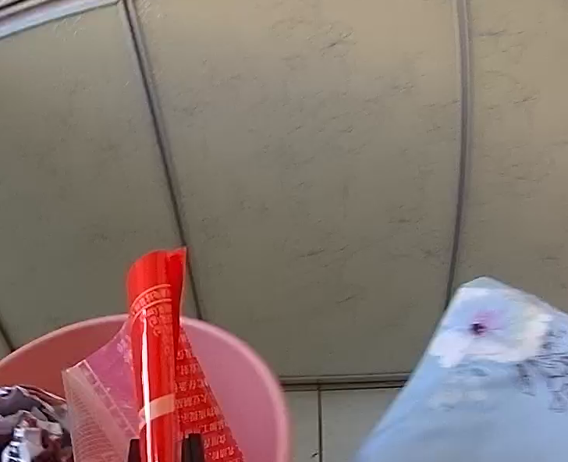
Of the surface at column 515, row 23 and the surface at column 494, row 306, which has the smaller depth? Tell me briefly.
=> The surface at column 494, row 306, it seems.
Depth reading at the surface at column 175, row 59? Tell me briefly.
=> Looks like 55.7 centimeters.
Is it the surface at column 283, row 12 or the surface at column 317, row 324 that's farther from the camera? Tell me briefly.
=> Probably the surface at column 317, row 324.
The surface at column 175, row 59 is how far from the surface at column 283, row 12? Tell me briefly.
=> roughly 14.4 centimeters
